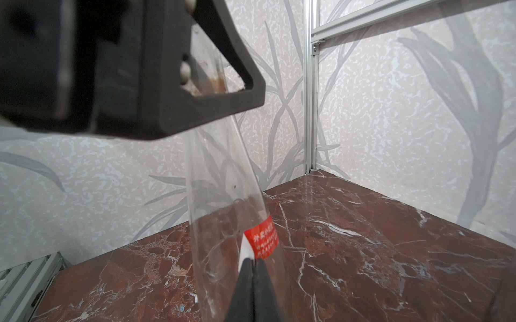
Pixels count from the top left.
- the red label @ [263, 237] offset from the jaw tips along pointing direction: 0.3 inches
